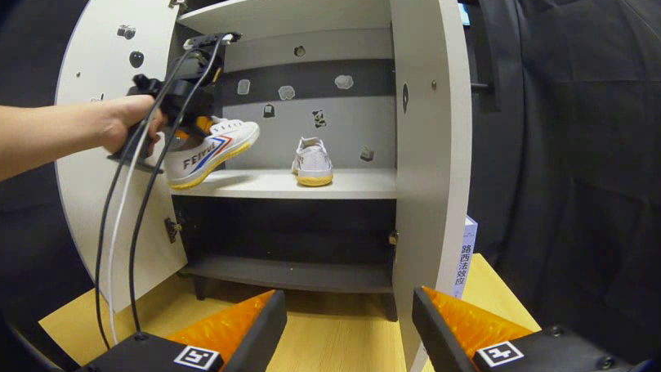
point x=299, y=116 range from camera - 27 in
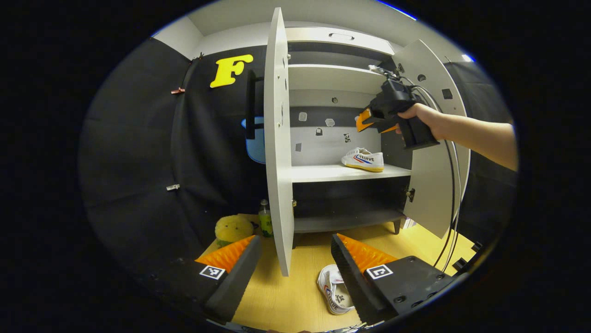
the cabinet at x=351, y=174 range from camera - 18 in
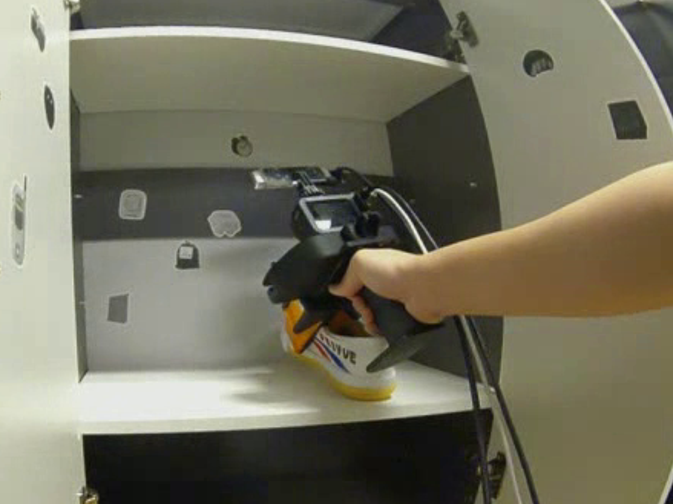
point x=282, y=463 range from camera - 27 in
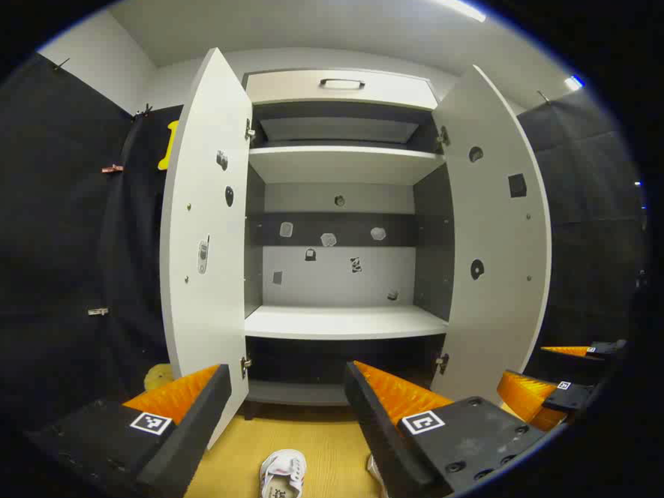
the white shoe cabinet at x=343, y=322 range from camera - 21 in
